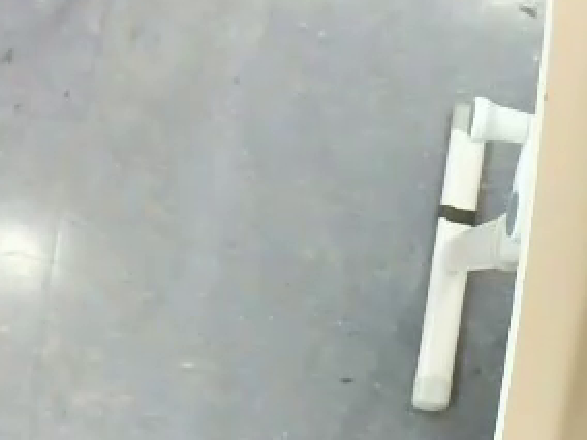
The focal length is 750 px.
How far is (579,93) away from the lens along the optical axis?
376 mm

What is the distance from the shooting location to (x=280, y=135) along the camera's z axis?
4.184 ft

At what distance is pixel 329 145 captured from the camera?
1269 mm

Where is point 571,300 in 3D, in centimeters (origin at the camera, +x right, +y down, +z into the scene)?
(14.4, 4.2, 36.8)

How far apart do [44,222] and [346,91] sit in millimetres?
578

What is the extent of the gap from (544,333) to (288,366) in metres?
0.910

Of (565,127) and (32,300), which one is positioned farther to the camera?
(32,300)

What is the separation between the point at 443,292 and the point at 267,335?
304 millimetres

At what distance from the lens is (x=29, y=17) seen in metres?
1.318

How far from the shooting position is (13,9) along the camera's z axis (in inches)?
52.05

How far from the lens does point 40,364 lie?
4.186 feet

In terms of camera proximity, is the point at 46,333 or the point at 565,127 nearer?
the point at 565,127

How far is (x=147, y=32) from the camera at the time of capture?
1.303 metres

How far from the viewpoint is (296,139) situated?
127.3cm

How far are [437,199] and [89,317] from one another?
63.5cm

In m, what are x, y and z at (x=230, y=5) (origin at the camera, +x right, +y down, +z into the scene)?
(-0.119, -0.381, 1.297)

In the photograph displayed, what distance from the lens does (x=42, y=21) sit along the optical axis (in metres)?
1.317

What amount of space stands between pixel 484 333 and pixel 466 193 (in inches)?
9.53

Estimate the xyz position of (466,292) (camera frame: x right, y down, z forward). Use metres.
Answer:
(0.291, 0.122, 1.237)

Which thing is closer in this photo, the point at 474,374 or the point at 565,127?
the point at 565,127

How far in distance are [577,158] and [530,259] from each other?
0.198ft
